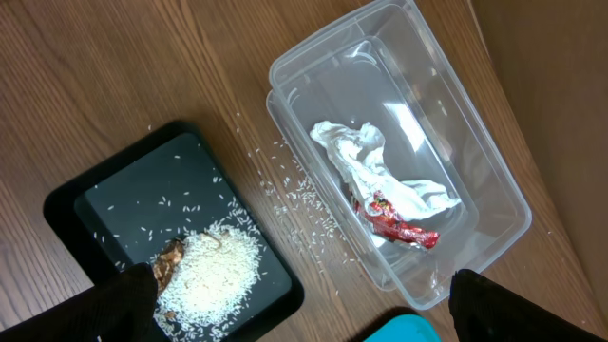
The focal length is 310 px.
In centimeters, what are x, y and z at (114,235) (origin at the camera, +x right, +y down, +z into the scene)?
(-23.2, 7.6, 37.1)

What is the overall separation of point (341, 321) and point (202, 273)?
0.201 m

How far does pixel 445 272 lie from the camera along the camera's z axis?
369 mm

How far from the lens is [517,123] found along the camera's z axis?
48.9cm

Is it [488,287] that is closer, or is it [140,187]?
[488,287]

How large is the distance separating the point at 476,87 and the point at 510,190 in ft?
0.616

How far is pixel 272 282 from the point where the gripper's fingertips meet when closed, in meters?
0.337

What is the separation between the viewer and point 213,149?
396mm

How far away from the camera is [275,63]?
0.307 m

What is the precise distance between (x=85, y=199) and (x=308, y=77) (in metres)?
0.315

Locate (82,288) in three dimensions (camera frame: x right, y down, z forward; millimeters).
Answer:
(-270, 140, 369)

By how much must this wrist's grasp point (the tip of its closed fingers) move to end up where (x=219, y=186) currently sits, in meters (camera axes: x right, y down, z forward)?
(-0.109, -0.015, 0.299)

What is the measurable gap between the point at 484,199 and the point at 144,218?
452mm

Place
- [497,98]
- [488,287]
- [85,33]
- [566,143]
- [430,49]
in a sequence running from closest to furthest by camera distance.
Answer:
[488,287], [430,49], [85,33], [566,143], [497,98]

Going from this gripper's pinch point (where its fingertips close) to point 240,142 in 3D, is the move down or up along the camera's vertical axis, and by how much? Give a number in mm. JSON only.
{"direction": "up", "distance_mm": 72}

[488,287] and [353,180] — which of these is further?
[353,180]

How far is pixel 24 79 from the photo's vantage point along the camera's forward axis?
14.05 inches

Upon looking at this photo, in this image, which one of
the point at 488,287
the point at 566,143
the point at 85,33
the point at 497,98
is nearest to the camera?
the point at 488,287

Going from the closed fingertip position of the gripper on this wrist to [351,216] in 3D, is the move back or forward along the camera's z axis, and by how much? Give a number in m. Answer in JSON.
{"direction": "forward", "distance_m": 0.274}

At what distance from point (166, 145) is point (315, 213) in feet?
0.690

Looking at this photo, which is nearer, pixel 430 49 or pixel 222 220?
pixel 430 49

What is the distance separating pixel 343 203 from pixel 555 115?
0.340 meters

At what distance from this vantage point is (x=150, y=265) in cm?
37.5

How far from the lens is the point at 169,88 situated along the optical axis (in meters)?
0.387

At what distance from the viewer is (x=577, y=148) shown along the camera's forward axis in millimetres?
428

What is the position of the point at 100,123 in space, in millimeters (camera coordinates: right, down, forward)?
(-250, -59, 372)

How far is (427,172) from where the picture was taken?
45.3cm
